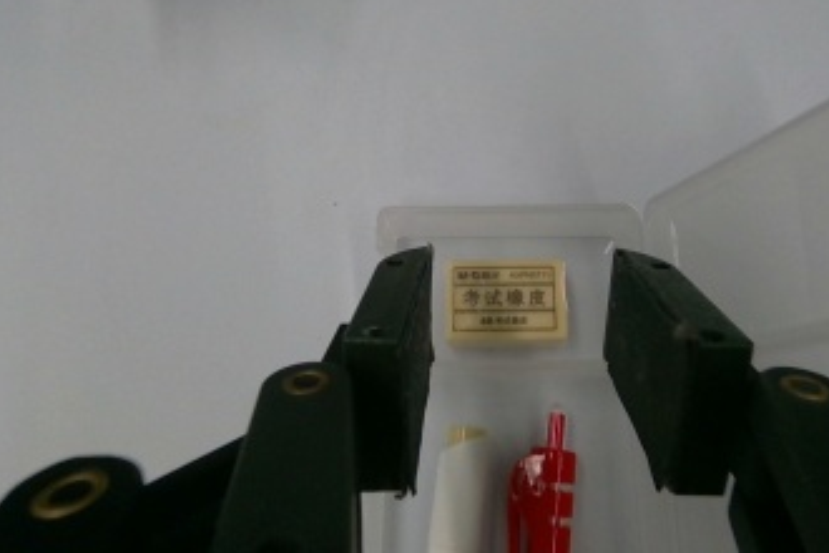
Is the width of the small yellowish eraser at (x=506, y=295) smaller than 1 centimetre? no
In camera terms, the target is the small yellowish eraser at (x=506, y=295): what left/right, up/down and forward/back move should the red pen at (x=543, y=473) make to get there? (Unit: cm) No need to be exact. left 1; up 4; forward 1
